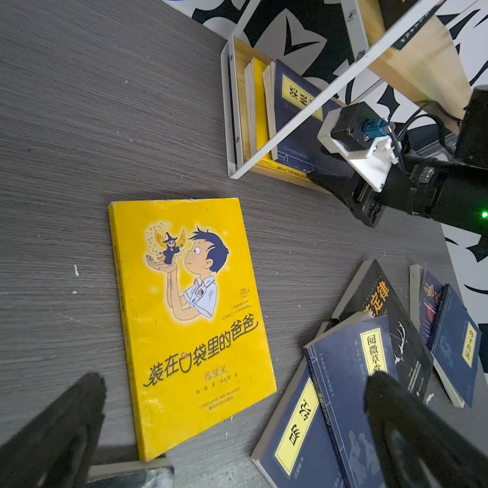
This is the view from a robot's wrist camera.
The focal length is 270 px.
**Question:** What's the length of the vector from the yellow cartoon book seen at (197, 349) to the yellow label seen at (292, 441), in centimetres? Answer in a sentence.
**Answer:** The real-world distance between the yellow cartoon book seen at (197, 349) and the yellow label seen at (292, 441) is approximately 15.3 centimetres.

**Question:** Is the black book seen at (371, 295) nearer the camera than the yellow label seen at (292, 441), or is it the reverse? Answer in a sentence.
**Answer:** Of the black book seen at (371, 295) and the yellow label seen at (292, 441), nearest the camera position is the yellow label.

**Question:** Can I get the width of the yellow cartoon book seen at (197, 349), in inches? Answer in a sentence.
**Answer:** The yellow cartoon book seen at (197, 349) measures 5.8 inches across.

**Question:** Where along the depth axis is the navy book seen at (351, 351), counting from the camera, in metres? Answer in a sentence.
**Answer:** The navy book seen at (351, 351) sits 0.369 metres from the camera.

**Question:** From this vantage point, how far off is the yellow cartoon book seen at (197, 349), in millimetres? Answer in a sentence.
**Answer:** The yellow cartoon book seen at (197, 349) sits 268 millimetres from the camera.

